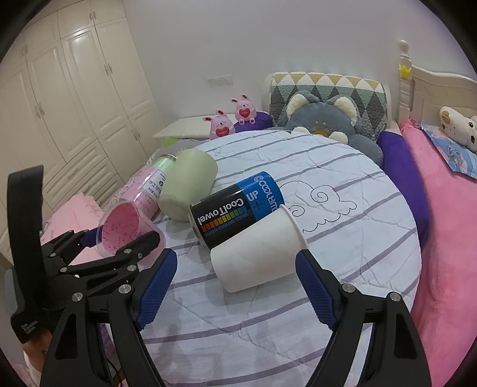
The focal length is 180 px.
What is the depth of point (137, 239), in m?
0.149
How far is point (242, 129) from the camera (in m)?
0.836
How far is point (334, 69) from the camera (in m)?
0.730
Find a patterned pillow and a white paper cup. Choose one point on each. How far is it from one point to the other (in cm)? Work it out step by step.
Patterned pillow: at (368, 94), depth ≈ 61.5 cm
White paper cup: at (261, 254), depth ≈ 15.7 cm
Difference across the image ≈ 87.8 cm
Depth difference = 61.5 − 15.7 = 45.8 cm
Distance = √(difference across the image² + depth difference²) = √(87.8² + 45.8²) = 99.0 cm
